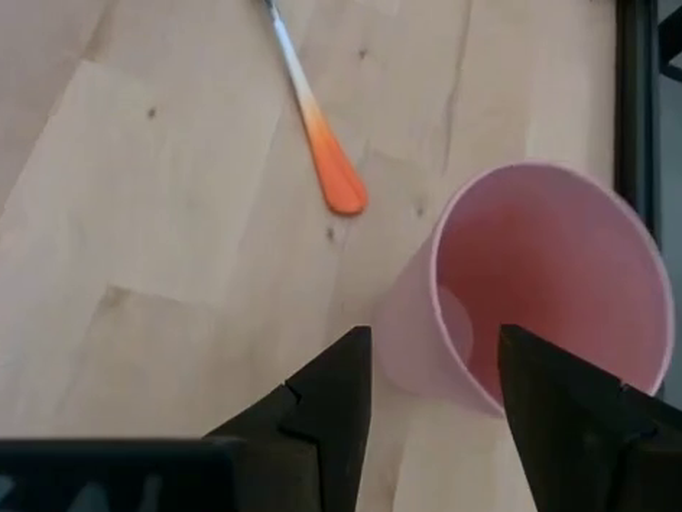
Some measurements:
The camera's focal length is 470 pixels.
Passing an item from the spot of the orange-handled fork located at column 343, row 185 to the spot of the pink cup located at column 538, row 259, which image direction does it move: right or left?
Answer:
right
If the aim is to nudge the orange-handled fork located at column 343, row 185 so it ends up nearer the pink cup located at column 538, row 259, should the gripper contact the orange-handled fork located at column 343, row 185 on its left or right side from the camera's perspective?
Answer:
left
